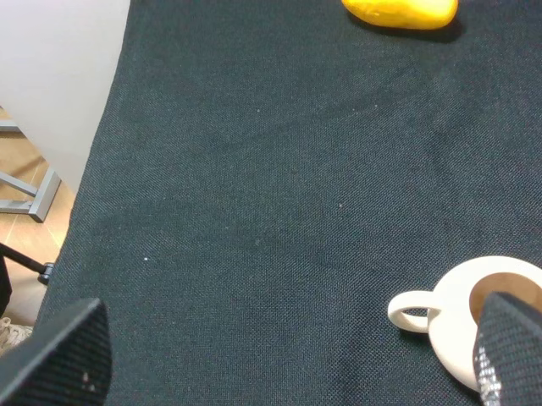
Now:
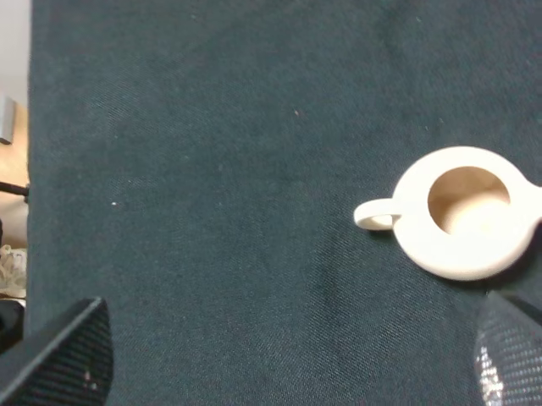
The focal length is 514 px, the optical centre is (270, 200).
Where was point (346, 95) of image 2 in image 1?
[391, 198]
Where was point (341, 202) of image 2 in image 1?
[374, 297]
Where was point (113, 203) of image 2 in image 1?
[145, 258]
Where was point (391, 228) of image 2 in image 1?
[426, 331]
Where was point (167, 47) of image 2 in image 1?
[229, 131]
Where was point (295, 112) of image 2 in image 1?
[340, 205]
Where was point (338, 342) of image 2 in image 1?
out of view
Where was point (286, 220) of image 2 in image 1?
[315, 305]
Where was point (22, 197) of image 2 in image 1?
[37, 275]
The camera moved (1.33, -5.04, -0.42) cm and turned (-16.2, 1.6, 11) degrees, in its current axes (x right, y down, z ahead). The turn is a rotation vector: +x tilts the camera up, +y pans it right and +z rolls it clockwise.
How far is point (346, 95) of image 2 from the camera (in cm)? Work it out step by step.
Match in image 1: (391, 198)
Lens distortion: small
Corrected for the turn = (391, 198) rotated by (16.2, -1.6, -11) degrees = (364, 27)
Disparity in y = 27 - 95 = -68 px
Pixels from centre = 27 - 200 = -173 px
Depth = (focal length × move down - pixels from centre × move ahead) / disparity = (514 × (-5.04) - (-173) × (-0.42)) / (-68) = (-2590.56 - 72.66) / (-68) = -2663.22 / (-68) = 39.2 cm
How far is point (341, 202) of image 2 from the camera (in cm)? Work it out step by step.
Match in image 1: (374, 297)
Lens distortion: small
Corrected for the turn = (374, 297) rotated by (16.2, -1.6, -11) degrees = (361, 131)
Disparity in y = 131 - 202 = -71 px
Pixels from centre = 131 - 200 = -69 px
Depth = (focal length × move down - pixels from centre × move ahead) / disparity = (514 × (-5.04) - (-69) × (-0.42)) / (-71) = (-2590.56 - 28.98) / (-71) = -2619.54 / (-71) = 36.9 cm
